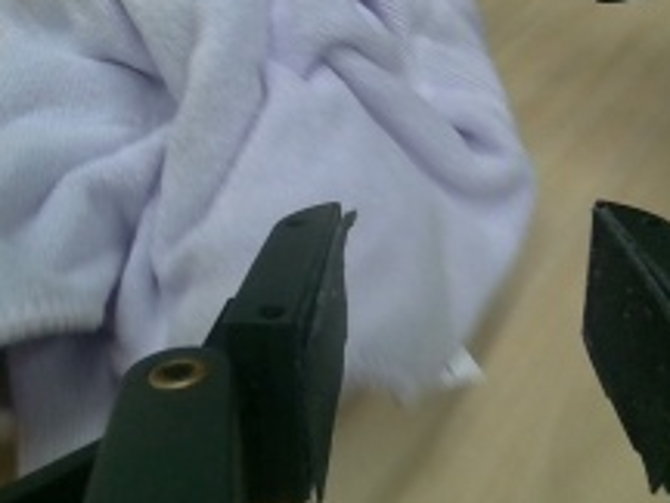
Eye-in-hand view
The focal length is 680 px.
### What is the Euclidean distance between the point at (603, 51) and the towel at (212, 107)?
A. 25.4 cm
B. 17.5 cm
A

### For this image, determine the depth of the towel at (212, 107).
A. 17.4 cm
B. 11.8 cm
A

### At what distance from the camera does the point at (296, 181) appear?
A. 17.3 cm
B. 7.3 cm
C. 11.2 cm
A

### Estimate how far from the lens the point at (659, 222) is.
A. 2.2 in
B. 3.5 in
B

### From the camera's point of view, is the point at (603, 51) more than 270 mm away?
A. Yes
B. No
A

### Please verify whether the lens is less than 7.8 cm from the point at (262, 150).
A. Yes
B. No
B

